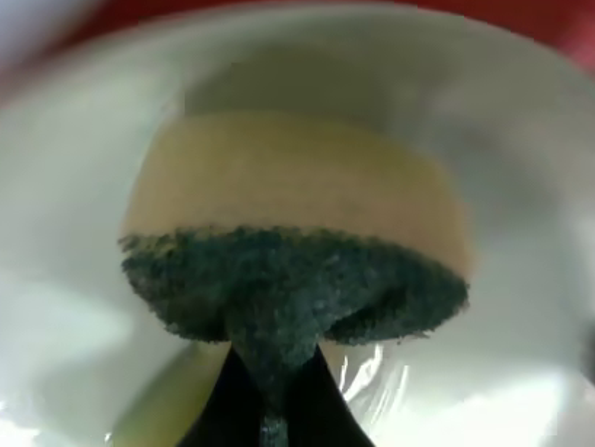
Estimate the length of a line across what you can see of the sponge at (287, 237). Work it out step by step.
Actual span ~ 5.8 cm
Opposite edges: (168, 330), (403, 148)
Span in pixels = sqrt((403 - 168)**2 + (330 - 148)**2) = 297 px
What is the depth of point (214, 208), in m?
0.08
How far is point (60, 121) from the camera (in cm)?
8.6
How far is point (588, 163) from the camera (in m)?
0.11
